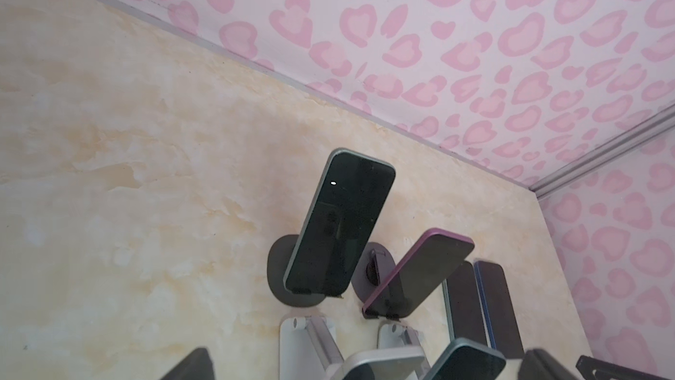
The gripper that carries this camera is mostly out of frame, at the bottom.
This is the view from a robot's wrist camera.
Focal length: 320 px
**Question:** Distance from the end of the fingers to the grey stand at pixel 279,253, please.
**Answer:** Around 12.2 inches, I'd say.

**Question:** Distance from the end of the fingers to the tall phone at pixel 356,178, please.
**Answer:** Around 8.4 inches, I'd say.

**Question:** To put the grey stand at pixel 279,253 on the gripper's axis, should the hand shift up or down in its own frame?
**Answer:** It's down.

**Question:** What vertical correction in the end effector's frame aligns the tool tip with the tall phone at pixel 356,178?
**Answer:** The gripper should go 1.8 inches down.

